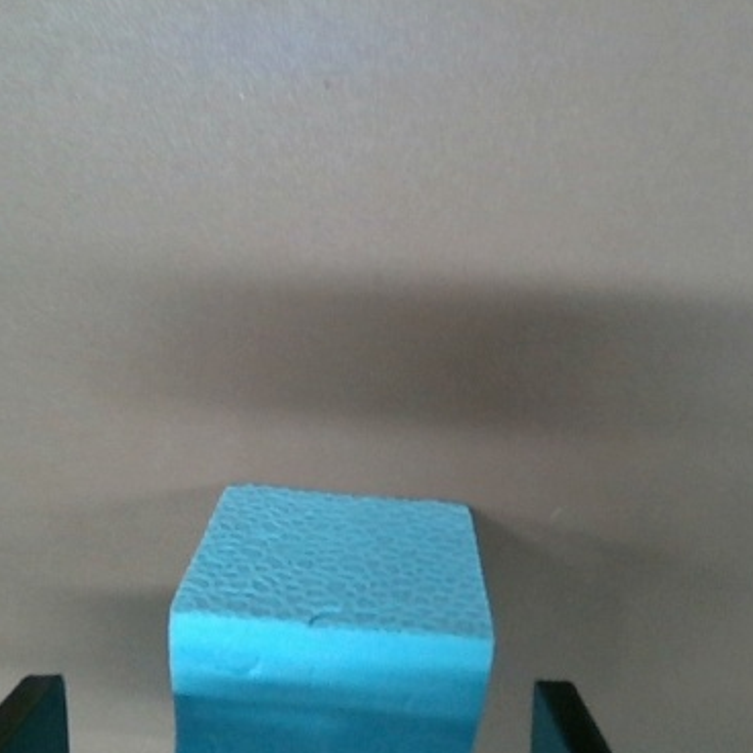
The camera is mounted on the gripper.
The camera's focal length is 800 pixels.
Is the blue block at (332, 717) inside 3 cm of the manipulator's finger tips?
Yes.
